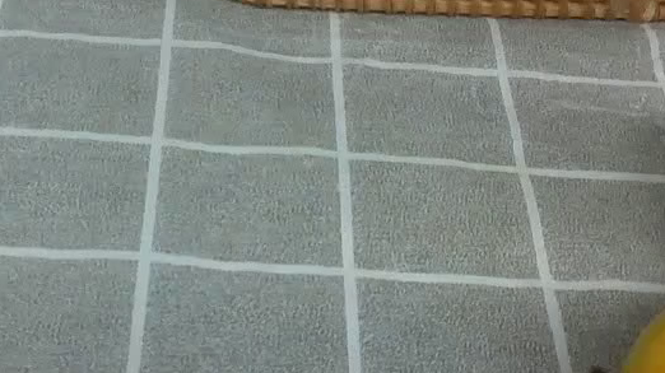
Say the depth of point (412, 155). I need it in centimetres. Maybe 29.9 centimetres.
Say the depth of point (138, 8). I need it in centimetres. Maybe 32.7 centimetres.
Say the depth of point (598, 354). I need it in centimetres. Maybe 26.0 centimetres.
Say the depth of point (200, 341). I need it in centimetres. Maybe 24.7 centimetres.
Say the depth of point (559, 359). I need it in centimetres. Maybe 25.8 centimetres.
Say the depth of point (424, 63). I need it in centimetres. Maybe 32.7 centimetres.
